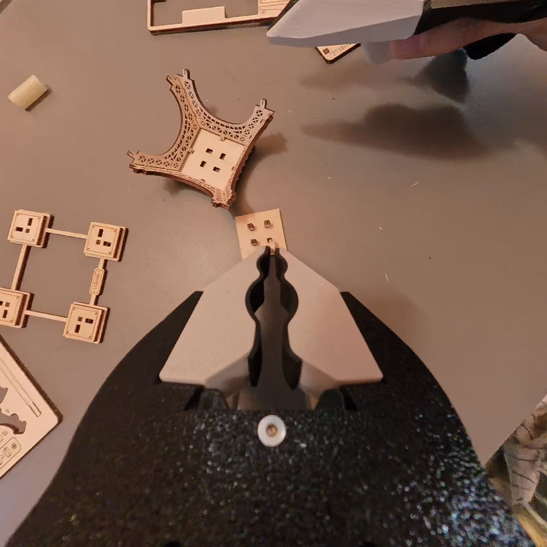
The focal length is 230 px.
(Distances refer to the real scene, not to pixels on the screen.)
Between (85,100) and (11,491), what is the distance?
28.5cm

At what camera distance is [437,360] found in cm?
15.0

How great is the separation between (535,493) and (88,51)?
0.437m

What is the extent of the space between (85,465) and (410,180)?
0.676 ft

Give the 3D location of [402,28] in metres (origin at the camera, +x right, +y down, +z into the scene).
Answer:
(0.053, -0.100, 0.094)

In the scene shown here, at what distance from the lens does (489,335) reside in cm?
15.0

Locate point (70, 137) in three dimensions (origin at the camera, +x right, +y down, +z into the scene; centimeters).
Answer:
(-15.6, -10.5, 17.6)

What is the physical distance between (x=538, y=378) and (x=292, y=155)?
0.718ft

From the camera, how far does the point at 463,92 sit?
16.5cm

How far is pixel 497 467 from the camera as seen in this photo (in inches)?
6.14

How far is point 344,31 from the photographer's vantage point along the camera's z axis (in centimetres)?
9.8

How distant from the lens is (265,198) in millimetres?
166

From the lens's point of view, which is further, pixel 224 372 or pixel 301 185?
pixel 301 185

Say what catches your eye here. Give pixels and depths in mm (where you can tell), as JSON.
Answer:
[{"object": "small square plate", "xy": [260, 217], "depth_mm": 163}, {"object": "small wooden peg", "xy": [271, 243]}]

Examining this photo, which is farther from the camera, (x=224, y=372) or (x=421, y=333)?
(x=421, y=333)

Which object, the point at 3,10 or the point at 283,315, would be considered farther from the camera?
the point at 3,10

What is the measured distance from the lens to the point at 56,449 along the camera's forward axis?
6.17 inches

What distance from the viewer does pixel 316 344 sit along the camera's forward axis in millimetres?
74
